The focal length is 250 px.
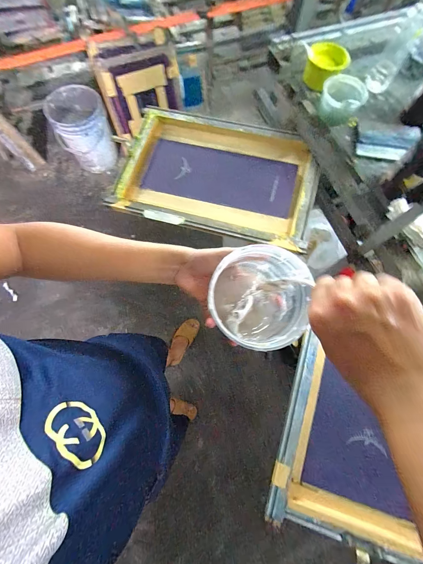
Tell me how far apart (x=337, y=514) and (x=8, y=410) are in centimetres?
73.7

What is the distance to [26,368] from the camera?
25.7cm

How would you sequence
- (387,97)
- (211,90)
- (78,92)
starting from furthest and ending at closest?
(211,90) → (78,92) → (387,97)

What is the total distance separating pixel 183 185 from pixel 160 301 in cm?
79.6

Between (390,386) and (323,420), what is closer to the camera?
(390,386)

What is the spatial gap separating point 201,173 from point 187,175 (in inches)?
1.95

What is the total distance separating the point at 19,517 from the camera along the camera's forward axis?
0.163 metres

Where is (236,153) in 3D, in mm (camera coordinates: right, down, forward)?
(85, -449, 875)

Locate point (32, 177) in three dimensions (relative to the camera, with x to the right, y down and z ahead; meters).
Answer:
(-1.257, -0.730, 1.745)

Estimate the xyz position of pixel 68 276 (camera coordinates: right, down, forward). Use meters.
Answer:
(-0.218, -0.008, 0.377)

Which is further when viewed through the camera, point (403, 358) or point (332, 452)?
point (332, 452)

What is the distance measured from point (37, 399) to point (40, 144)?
2295 mm

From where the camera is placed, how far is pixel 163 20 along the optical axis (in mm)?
1415

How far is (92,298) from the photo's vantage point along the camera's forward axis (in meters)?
1.483

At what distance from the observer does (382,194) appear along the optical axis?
674mm

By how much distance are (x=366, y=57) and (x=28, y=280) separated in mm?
1902

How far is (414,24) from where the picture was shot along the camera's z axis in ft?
2.258

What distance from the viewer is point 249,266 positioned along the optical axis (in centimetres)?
37.5

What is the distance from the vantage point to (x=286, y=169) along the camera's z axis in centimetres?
86.5

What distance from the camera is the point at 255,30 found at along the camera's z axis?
2043 mm

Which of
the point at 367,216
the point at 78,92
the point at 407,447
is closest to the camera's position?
the point at 407,447

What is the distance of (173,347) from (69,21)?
2.549 m

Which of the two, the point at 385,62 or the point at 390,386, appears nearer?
the point at 390,386
